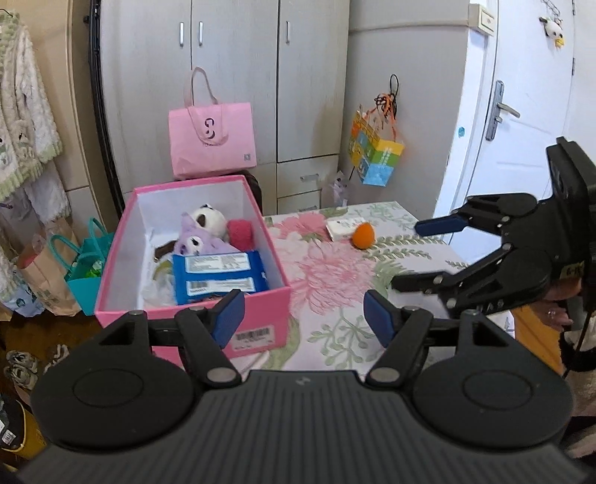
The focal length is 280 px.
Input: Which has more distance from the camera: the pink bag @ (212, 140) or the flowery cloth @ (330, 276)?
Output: the pink bag
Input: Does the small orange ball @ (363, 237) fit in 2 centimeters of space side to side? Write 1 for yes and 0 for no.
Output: 0
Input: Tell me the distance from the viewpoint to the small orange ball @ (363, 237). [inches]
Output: 19.2 inches
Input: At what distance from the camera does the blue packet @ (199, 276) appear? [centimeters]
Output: 35.5 centimeters
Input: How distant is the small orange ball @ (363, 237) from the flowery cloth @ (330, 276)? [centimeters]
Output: 9.9 centimeters
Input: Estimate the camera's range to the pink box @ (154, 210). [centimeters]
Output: 45.6 centimeters
